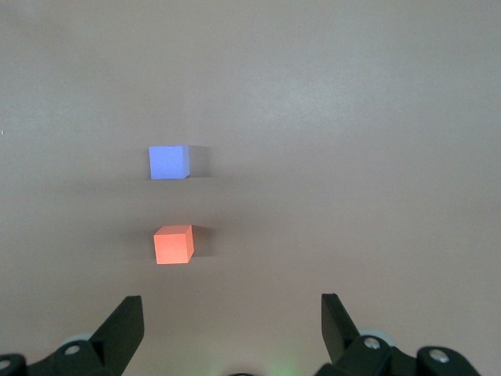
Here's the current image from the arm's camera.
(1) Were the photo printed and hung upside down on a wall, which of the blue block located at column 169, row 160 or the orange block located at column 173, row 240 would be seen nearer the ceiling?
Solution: the orange block
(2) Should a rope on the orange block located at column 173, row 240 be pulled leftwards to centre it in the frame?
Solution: no
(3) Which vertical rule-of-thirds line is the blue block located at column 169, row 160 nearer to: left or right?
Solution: left
